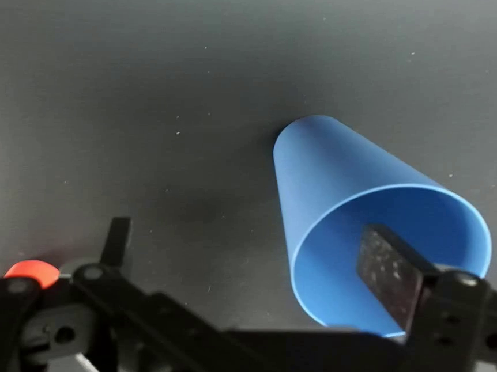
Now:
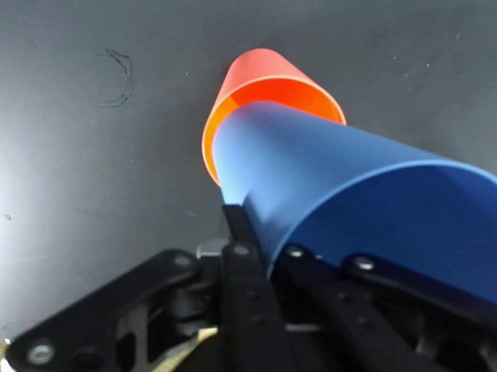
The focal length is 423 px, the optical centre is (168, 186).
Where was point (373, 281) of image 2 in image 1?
on the gripper
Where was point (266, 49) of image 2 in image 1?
[43, 259]
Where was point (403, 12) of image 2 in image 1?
[164, 259]
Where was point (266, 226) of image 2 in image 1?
on the gripper
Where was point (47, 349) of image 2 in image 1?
on the gripper
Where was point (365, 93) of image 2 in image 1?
hidden
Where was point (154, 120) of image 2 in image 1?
out of view
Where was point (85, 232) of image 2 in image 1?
out of view
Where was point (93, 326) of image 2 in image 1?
on the gripper
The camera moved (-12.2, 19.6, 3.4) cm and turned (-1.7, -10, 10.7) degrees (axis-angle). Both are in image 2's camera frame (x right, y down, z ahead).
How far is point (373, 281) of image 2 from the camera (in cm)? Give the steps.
Match in image 1: it moves with the camera, so can't triangulate
Depth by eye ≈ 11.4 cm
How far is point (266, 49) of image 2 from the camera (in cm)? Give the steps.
Match in image 1: (43, 259)
Lens distortion: small
With the camera's turn undone = (43, 259) rotated by (1.7, 10, -10.7) degrees = (134, 258)
Shift in y = 258 − 49 = 209 px
Pixels from centre = 258 − 186 = 72 px
Depth = (focal length × move down − pixels from centre × move ahead) / shift = (423 × 19.6 − 72 × 3.4) / 209 = (8290.8 − 244.8) / 209 = 8046 / 209 = 38.5 cm
